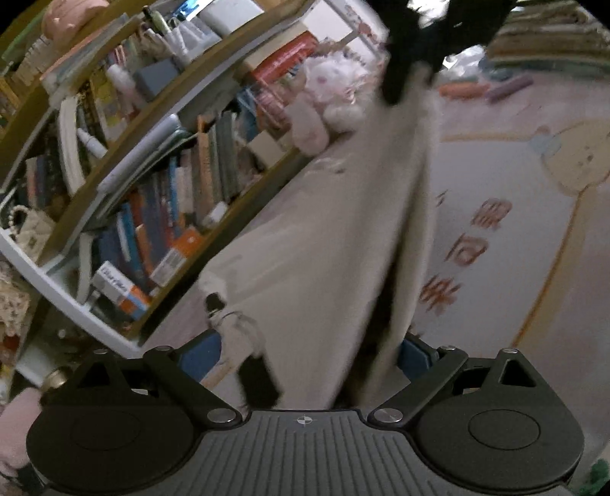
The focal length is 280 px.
**Question:** Does the surface at (252, 401) lie farther from the camera than the surface at (243, 73)? Answer yes or no.
**Answer:** No.

**Question:** Does the surface at (250, 394) lie farther from the camera than the surface at (126, 129)? Answer yes or no.
**Answer:** No.

**Question:** Does the surface at (472, 128) lie farther from the camera than the surface at (280, 103)? Answer yes or no.
**Answer:** No.

**Question:** Depth to the surface at (180, 103), please. Report lengths in cm. Number only.
**Answer:** 53.8

**Question:** The surface at (243, 73) from the surface at (472, 128), distance? Report lengths in cm. Number only.
**Answer:** 57.0

